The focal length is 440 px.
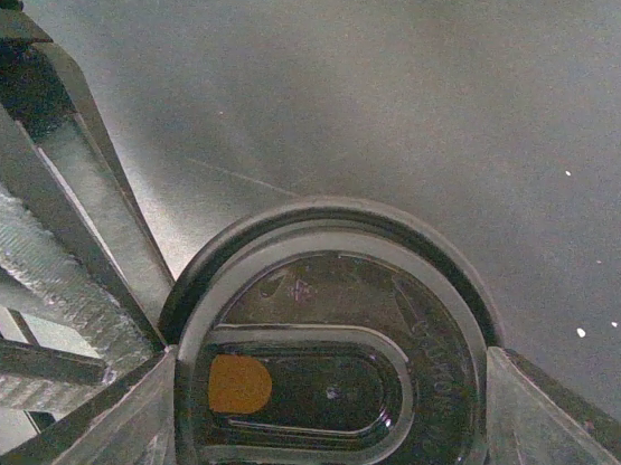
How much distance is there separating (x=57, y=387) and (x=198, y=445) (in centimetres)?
3.1

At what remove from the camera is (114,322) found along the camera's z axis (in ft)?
0.283

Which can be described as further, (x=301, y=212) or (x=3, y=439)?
(x=3, y=439)

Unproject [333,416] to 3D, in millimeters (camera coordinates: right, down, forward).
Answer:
(5, 40, 95)

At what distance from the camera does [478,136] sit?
0.711 ft

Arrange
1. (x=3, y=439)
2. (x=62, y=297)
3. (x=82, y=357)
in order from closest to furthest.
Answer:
(x=62, y=297)
(x=82, y=357)
(x=3, y=439)

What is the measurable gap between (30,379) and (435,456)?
0.084 m

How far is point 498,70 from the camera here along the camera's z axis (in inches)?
8.58

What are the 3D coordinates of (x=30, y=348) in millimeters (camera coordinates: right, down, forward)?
(-59, 24, 93)

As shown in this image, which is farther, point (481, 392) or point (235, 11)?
point (235, 11)

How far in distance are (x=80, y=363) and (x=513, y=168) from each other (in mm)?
203

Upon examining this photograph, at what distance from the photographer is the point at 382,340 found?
9.3cm

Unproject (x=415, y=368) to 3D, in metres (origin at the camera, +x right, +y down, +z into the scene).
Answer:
(0.022, 0.029, 0.093)

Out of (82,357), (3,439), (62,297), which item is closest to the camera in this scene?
(62,297)

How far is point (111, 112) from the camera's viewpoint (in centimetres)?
21.9

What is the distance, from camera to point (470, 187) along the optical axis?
0.708 feet

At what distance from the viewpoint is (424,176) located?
21.6 centimetres

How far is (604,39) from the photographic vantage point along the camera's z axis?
0.716 feet

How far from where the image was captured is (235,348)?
0.314 ft

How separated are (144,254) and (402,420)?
0.247 ft

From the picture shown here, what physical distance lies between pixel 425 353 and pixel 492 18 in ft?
0.651

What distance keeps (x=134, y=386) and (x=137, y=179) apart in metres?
0.162

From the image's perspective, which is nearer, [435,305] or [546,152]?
[435,305]
